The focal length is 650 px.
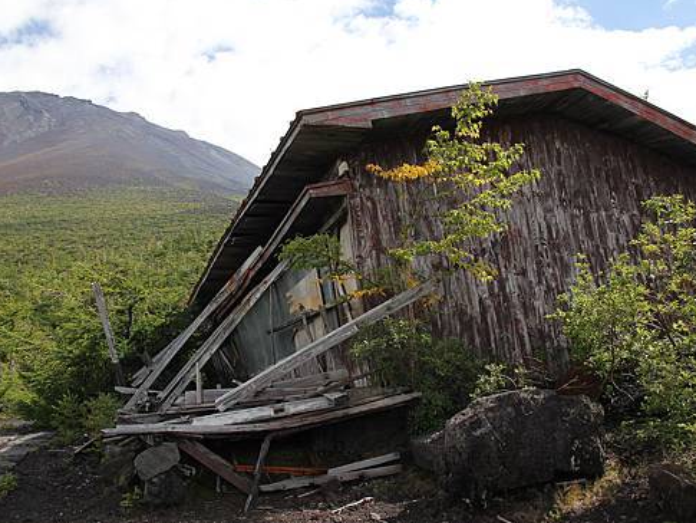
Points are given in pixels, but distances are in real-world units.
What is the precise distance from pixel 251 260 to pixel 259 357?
132 inches

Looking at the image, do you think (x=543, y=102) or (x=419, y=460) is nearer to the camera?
(x=419, y=460)

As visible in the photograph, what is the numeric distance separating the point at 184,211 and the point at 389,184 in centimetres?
4946

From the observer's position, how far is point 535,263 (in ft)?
29.3

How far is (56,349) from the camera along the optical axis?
46.7 feet

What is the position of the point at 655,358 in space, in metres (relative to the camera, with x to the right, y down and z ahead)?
(2.49, 0.78, 5.33)

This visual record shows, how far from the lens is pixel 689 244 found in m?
5.69

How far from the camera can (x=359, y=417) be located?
25.9 ft

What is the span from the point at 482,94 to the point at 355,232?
7.59ft

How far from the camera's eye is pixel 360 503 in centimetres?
657

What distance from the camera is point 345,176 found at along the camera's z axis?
8597 mm

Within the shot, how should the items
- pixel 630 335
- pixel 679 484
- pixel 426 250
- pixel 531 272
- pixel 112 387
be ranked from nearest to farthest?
pixel 679 484 → pixel 630 335 → pixel 426 250 → pixel 531 272 → pixel 112 387

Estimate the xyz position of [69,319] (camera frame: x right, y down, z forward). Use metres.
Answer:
(-6.17, 1.29, 14.27)

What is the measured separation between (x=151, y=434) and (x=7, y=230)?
148 ft

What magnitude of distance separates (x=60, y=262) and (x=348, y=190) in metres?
31.9

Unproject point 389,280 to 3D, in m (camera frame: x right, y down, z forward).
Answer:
(0.51, 0.24, 8.00)

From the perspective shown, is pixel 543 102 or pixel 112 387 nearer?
pixel 543 102

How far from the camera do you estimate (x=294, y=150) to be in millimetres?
8447

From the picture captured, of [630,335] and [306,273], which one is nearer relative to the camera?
[630,335]

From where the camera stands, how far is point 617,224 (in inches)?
375

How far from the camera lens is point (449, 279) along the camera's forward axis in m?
8.55

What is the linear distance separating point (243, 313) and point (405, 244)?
2.42 m

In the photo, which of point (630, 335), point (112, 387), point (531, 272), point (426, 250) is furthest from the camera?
point (112, 387)
